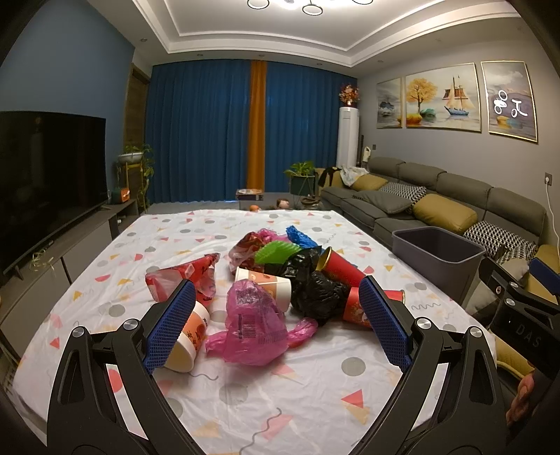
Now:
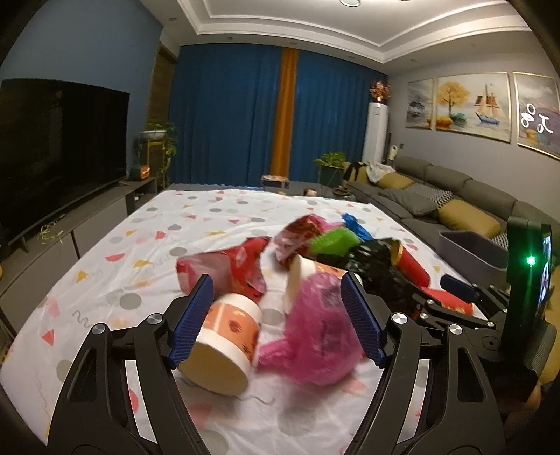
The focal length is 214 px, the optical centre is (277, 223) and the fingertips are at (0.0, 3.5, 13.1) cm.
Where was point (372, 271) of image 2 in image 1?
[300, 276]
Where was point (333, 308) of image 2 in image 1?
[246, 305]
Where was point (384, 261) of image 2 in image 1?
[308, 267]
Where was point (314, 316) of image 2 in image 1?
[232, 311]
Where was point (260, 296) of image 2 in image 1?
[210, 300]
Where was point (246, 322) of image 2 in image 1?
[192, 319]
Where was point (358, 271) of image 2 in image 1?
[292, 276]
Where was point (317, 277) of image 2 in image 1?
[238, 283]
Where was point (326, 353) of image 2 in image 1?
[243, 338]
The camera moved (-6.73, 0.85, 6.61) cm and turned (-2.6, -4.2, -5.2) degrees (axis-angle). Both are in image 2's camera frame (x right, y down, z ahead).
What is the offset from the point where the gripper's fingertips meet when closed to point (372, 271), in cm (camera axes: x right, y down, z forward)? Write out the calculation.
In image 1: (300, 276)
Lens distortion: too large to triangulate
Estimated depth: about 24.9 cm
Right of the camera: about 12.2 cm
Down from the camera: about 6.2 cm
From the fingertips = (right, down, depth) - fingertips = (12.2, 6.2, 24.9) - (0.0, 3.5, 13.1) = (12.2, 2.7, 11.8) cm
Between the fingers? no
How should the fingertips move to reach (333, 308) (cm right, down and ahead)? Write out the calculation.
In image 1: (246, 305)
Lens distortion: too large to triangulate
Estimated depth: about 16.0 cm
Right of the camera: about 4.6 cm
Down from the camera: about 7.0 cm
From the fingertips = (right, down, depth) - fingertips = (4.6, 7.0, 16.0) - (0.0, 3.5, 13.1) = (4.6, 3.5, 2.9) cm
Between the fingers? no
